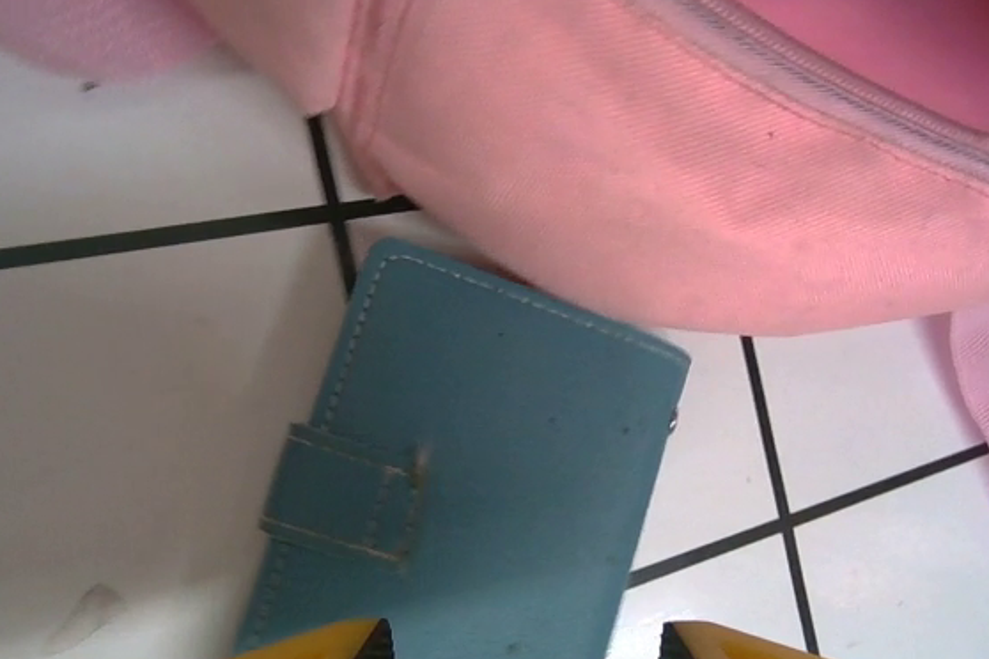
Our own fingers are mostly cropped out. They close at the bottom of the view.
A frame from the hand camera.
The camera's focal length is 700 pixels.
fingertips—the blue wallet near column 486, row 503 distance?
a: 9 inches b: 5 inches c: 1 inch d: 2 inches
d
